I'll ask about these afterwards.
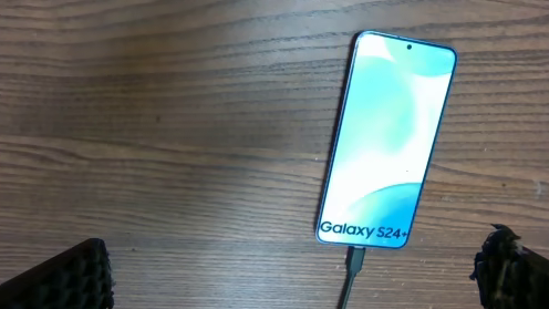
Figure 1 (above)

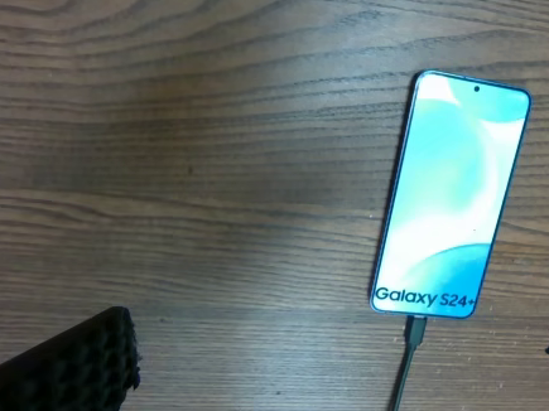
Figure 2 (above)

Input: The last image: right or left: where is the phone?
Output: right
